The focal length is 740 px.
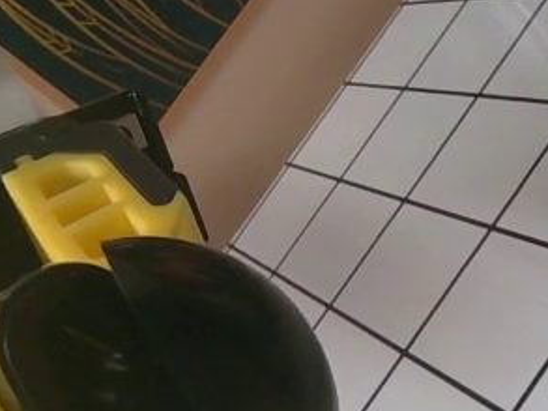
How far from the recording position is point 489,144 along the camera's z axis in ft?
1.769

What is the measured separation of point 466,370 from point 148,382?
36.1 centimetres

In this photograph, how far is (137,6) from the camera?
0.736 meters

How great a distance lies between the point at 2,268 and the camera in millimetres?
163

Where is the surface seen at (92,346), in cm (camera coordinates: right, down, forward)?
(-2.4, 1.9, 9.7)

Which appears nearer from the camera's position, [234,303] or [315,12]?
[234,303]

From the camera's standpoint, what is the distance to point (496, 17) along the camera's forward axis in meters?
0.631

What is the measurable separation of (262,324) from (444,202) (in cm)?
45.4

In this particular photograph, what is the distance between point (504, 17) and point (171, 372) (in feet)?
1.936

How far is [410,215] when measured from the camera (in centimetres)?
55.6

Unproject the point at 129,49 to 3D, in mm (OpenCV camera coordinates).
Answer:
(-138, -148, 740)

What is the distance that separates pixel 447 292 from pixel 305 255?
0.177 m

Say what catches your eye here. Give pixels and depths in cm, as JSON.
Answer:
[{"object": "black charging case", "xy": [161, 408], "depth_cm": 9.7}]

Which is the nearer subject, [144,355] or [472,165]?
[144,355]

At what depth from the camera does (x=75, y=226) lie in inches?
5.14

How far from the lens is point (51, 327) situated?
9.6 cm

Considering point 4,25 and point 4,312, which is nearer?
point 4,312

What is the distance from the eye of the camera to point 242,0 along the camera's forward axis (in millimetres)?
777
